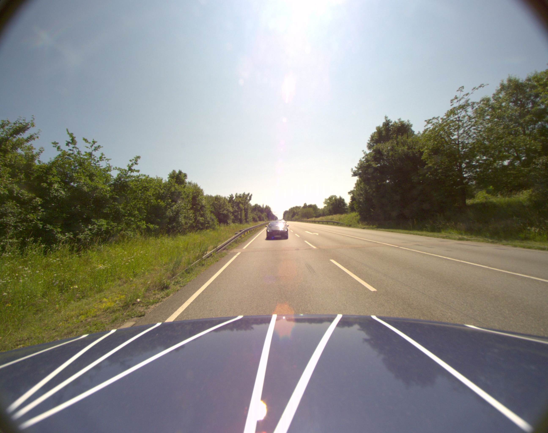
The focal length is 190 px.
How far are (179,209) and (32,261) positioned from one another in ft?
28.0

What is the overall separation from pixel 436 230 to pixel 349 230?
22.7 feet

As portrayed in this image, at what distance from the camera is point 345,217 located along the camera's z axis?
124 feet

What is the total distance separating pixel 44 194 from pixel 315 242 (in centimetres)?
1202

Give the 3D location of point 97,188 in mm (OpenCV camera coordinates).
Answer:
(-7053, -1219, 7653)

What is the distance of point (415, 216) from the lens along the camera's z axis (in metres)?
19.6

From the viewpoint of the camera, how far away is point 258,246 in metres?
11.7

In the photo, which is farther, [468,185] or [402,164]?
[402,164]

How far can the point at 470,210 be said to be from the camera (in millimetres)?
15085

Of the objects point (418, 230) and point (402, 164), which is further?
point (402, 164)

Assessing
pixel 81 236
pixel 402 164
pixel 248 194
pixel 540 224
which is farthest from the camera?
pixel 248 194

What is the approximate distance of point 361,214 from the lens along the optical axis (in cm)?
3074

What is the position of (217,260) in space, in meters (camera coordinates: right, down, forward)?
(-2.36, 1.71, 7.82)

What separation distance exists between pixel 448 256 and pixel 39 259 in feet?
42.5

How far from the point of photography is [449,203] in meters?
16.4

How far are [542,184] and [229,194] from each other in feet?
108

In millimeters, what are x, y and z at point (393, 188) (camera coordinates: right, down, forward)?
(13013, -3288, 21129)

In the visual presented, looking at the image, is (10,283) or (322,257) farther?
(322,257)

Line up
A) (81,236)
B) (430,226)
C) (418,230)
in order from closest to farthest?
(81,236) → (430,226) → (418,230)

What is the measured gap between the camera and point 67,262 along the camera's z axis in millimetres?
5675

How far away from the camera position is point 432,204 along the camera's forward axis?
17272mm

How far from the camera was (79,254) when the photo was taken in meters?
6.14

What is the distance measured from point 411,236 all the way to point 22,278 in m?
17.7
